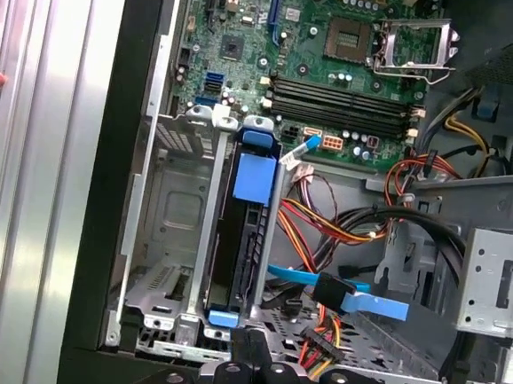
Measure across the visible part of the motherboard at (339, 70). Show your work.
True size: about 24.6 cm
Endpoints: (180, 43), (427, 85)
Size in the image = sqrt((427 - 180)^2 + (85 - 43)^2) = 251 px
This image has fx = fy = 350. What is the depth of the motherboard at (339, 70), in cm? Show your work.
Distance = focal length * true size / size in the image = 350 * 24.6 / 251 = 34.3 cm
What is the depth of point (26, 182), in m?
0.354
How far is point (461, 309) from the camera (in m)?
0.203
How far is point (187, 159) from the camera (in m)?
0.354
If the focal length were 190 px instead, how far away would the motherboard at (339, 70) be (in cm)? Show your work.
Distance = focal length * true size / size in the image = 190 * 24.6 / 251 = 18.6 cm
